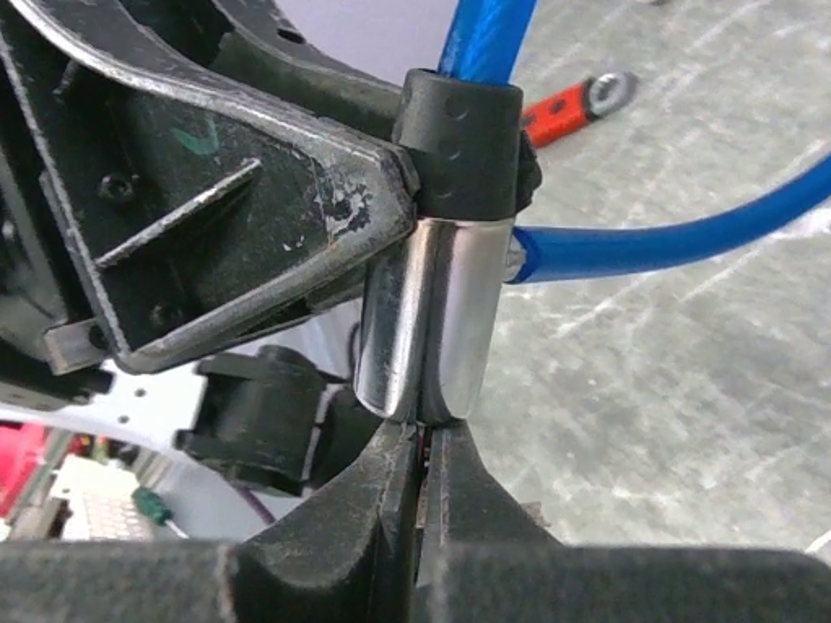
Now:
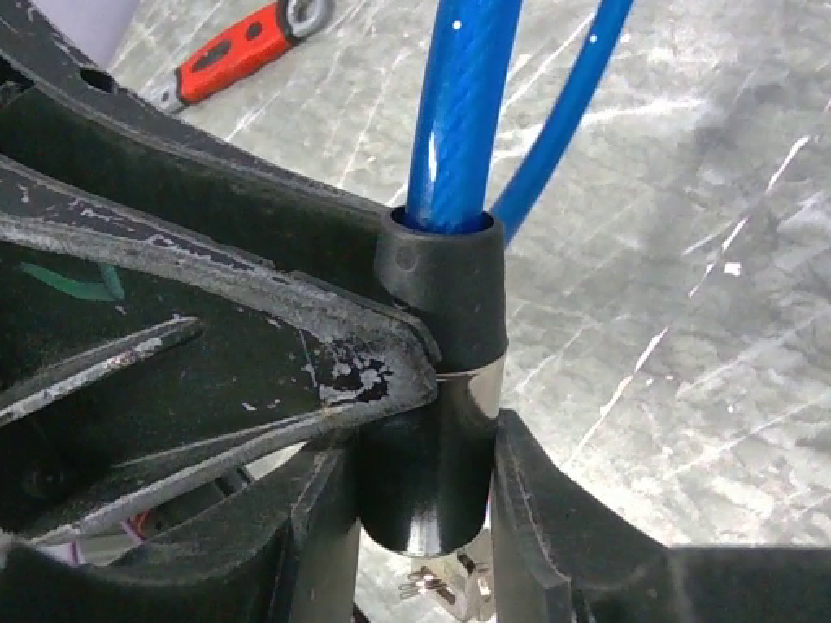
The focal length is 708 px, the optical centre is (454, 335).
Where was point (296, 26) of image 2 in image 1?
[596, 105]
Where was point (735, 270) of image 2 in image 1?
out of view
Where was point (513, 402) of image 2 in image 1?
[737, 486]
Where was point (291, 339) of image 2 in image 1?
moved
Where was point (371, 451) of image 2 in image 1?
moved
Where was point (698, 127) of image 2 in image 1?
out of view
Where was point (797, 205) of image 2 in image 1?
out of view
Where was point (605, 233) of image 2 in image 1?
out of view
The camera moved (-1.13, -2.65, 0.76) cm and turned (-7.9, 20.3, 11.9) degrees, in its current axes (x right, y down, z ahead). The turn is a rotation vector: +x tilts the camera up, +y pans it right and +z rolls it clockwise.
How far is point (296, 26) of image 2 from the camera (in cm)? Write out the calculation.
In image 1: (596, 105)
Lens distortion: small
Without the rotation = (596, 105) rotated by (7.9, -20.3, -11.9) degrees = (280, -10)
Disparity in y = -10 − 26 = -36 px
Pixels from centre = -10 − 335 = -345 px
Depth = (focal length × move down − pixels from centre × move ahead) ÷ disparity = (708 × (-2.65) − (-345) × 0.76) ÷ (-36) = (-1876.2 − (-262.2)) ÷ (-36) = -1614 ÷ (-36) = 44.8 cm
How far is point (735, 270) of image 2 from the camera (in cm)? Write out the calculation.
In image 1: out of view, so can't triangulate
Depth by eye ≈ 30.5 cm
